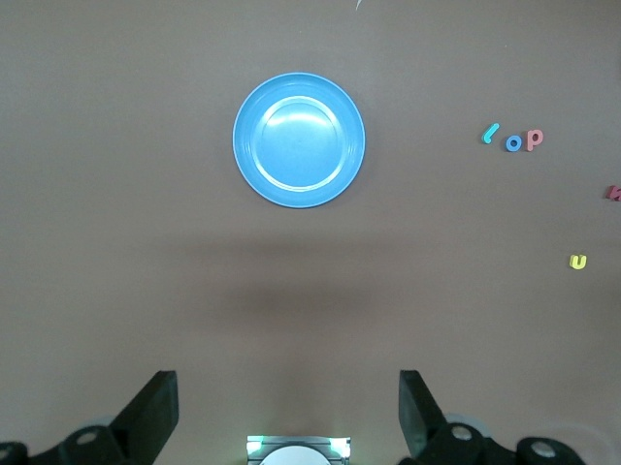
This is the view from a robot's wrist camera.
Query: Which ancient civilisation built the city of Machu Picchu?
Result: Machu Picchu was built by the Inca.
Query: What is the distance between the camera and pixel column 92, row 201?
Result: 59.2 cm
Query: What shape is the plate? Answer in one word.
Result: Round
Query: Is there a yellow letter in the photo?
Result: Yes, there is a yellow letter on the right side.
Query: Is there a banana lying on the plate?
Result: No, the plate is empty.
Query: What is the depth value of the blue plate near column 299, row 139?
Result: 57.7 cm
